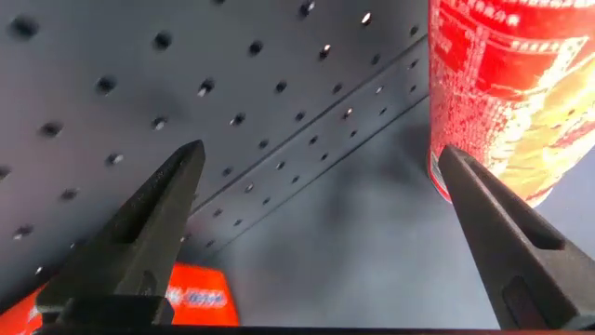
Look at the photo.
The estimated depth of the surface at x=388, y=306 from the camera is 17 cm.
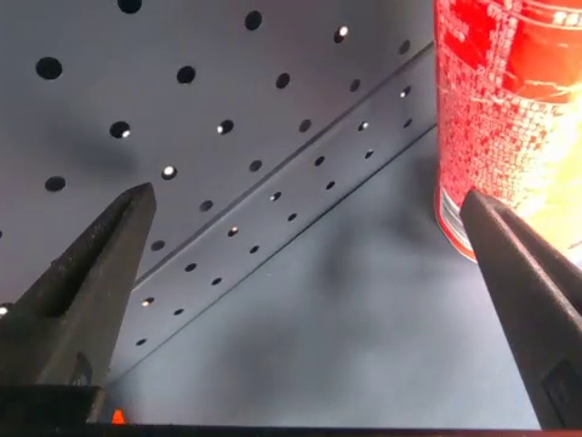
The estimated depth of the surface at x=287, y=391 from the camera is 18 cm.
